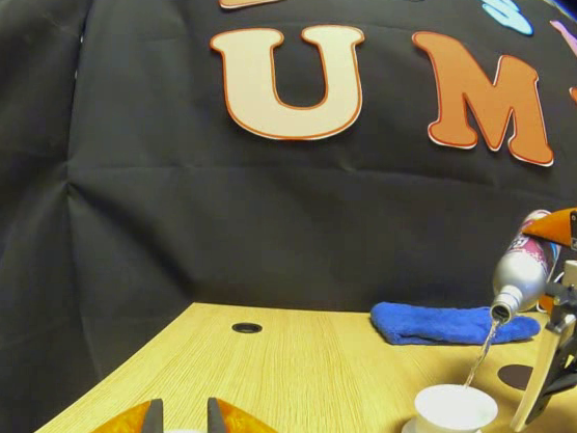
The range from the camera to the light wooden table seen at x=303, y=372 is 40.8cm.
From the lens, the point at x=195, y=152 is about 66.0cm away.
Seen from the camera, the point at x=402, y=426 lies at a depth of 27.5cm.
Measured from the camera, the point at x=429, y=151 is 64.9cm away.
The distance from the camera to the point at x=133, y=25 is 63.1cm.
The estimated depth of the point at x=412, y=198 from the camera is 66.1cm.
